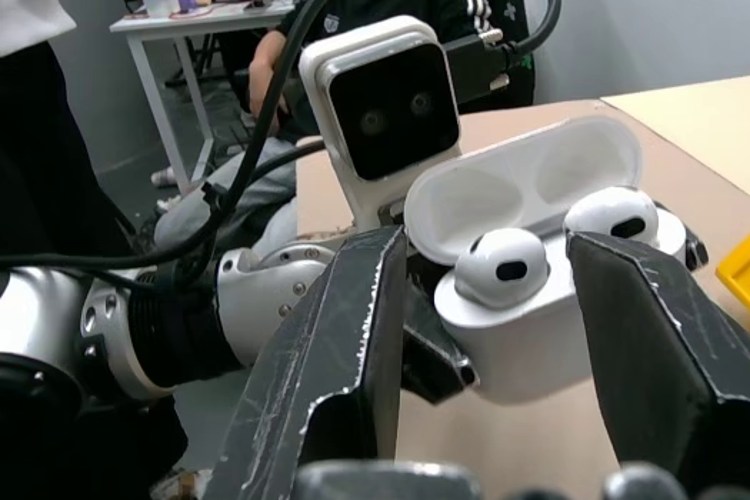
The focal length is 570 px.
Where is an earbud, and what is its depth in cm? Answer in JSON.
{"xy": [503, 269], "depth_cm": 14.2}
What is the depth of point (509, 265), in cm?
14.2
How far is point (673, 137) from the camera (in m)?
0.614
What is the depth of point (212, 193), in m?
0.263
